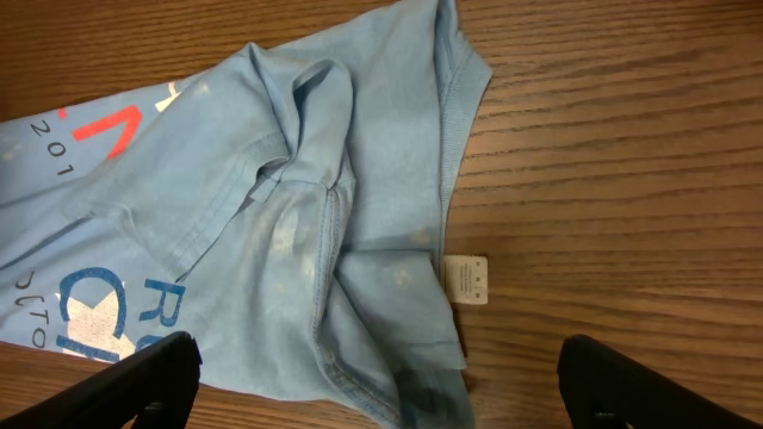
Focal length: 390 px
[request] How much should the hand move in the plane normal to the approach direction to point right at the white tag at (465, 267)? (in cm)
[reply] 5 right, 5 down
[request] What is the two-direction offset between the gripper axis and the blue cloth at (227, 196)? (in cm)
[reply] 10 left, 2 down
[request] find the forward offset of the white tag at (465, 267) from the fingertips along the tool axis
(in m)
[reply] 0.11
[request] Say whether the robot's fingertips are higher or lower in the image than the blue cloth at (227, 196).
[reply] lower
